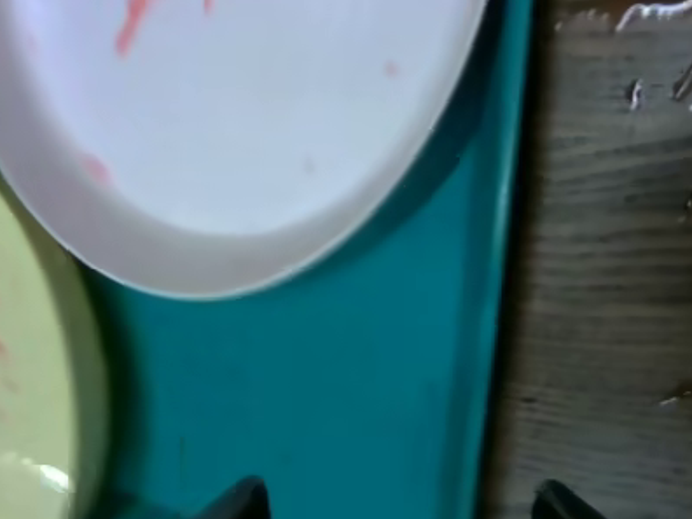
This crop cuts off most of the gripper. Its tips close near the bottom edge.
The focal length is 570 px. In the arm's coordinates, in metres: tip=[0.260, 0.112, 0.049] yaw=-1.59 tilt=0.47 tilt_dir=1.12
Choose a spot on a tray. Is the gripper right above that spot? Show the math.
Tray: pixel (352, 392)
Spot straight below the gripper: (490, 394)
Gap right in the image ≈ -0.041 m
Gap up in the image ≈ -0.007 m
Image right, in the arm's axes = (cos(yaw), sin(yaw)) = (cos(-1.59), sin(-1.59)) = (-0.019, -1.000)
Image up, in the arm's axes = (-sin(yaw), cos(yaw)) = (1.000, -0.019)
Move = gap right × image right + gap up × image up = -0.041 × (-0.019, -1.000) + (-0.007) × (1.000, -0.019) = (-0.006, 0.041) m
Goal = tip + move = (0.260, 0.112) + (-0.006, 0.041) = (0.254, 0.153) m
Distance to move = √((-0.006)² + 0.041²) = 0.041 m
Lined up (within 0.02 m)? 0.041 ≥ 0.02, so no
